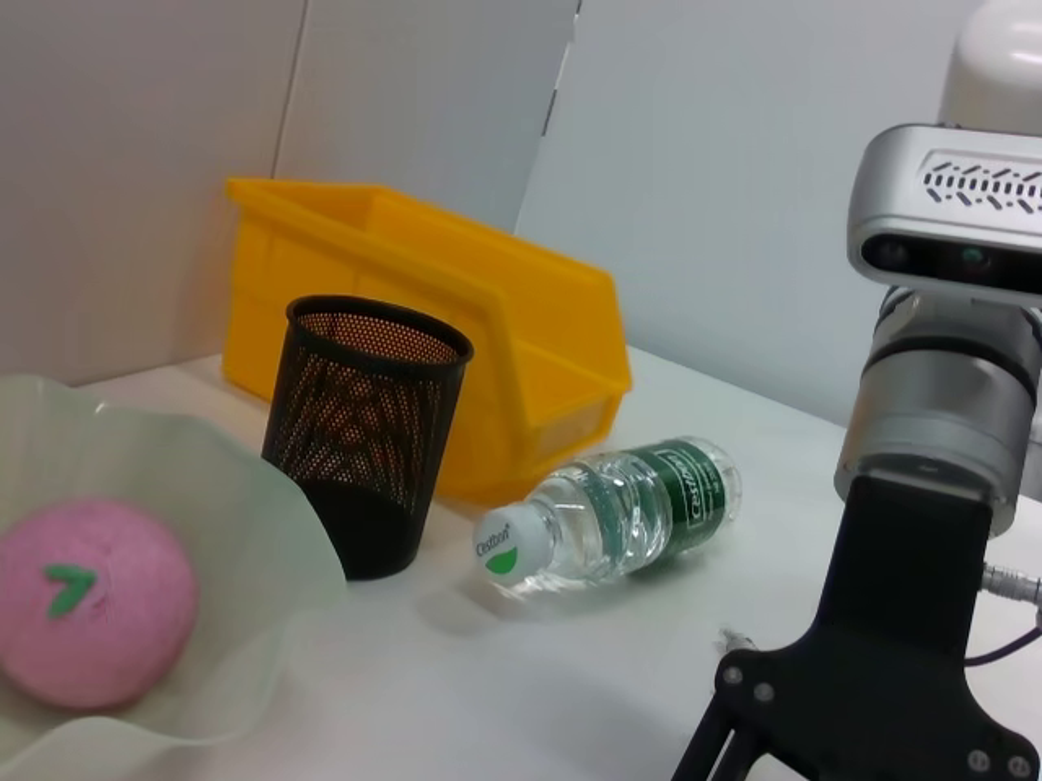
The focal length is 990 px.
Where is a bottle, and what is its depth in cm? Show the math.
Location: (612, 511)
Endpoints: (584, 457), (629, 574)
Apparent span = sqrt((629 - 584)^2 + (574 - 457)^2) = 125 px
Actual span ≈ 6.0 cm
Distance from the camera = focal length * actual span / apparent span = 990 * 6.0 / 125 = 47.5 cm
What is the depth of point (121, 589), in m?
0.303
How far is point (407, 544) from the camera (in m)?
0.447
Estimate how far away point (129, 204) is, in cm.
52.3
